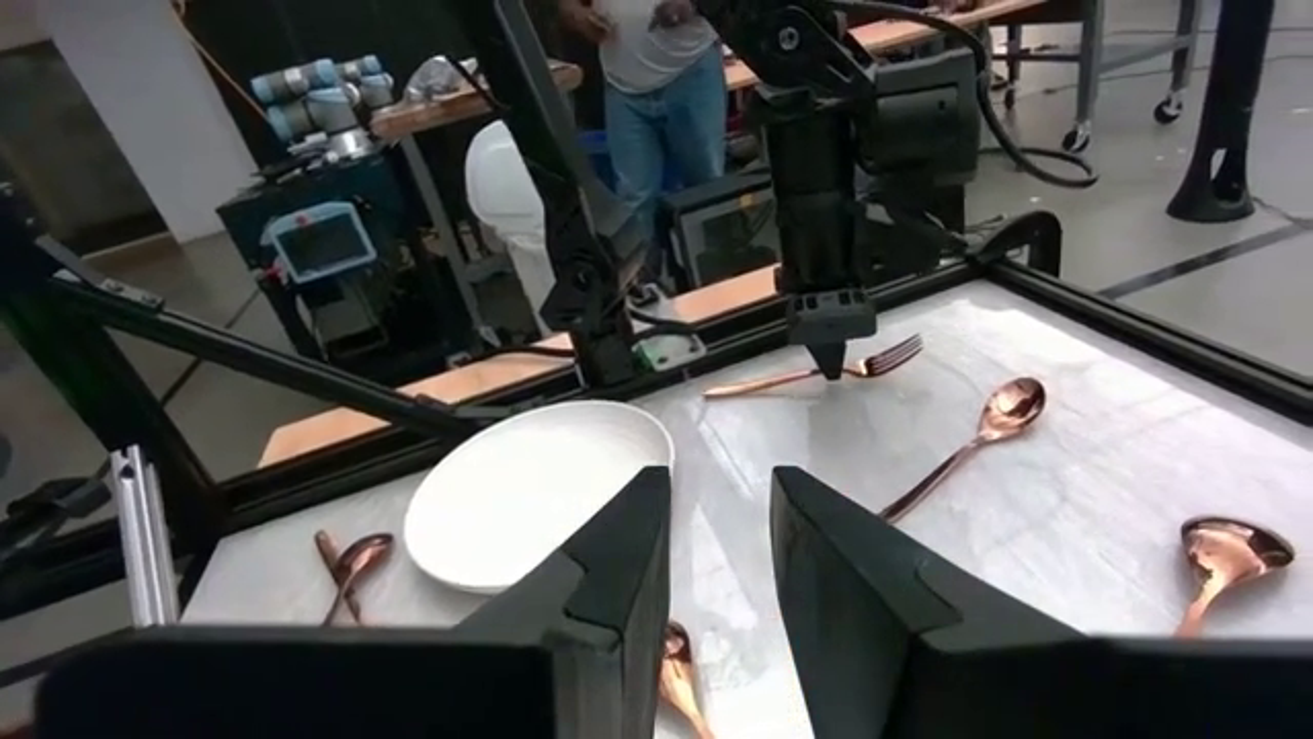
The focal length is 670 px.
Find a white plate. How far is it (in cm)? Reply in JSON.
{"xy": [518, 489], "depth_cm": 50.0}
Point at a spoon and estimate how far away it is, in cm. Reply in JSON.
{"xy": [1014, 407], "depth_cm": 44.2}
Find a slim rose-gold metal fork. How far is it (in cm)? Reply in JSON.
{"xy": [883, 362], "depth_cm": 54.4}
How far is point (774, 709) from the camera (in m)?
0.317
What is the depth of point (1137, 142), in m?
3.100
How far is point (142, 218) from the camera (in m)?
4.436
